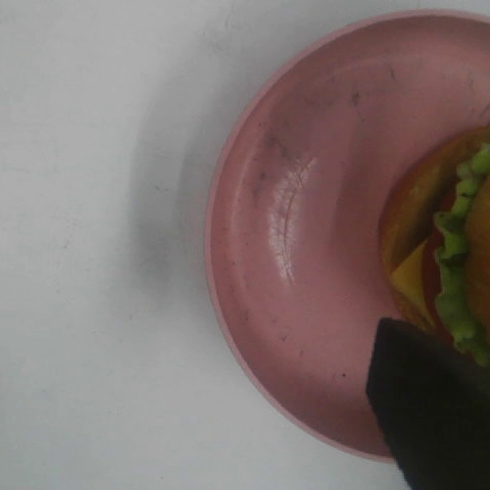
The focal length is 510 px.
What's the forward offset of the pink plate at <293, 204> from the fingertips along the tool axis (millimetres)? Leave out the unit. 142
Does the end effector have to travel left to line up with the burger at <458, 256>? nope
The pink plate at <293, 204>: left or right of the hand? right
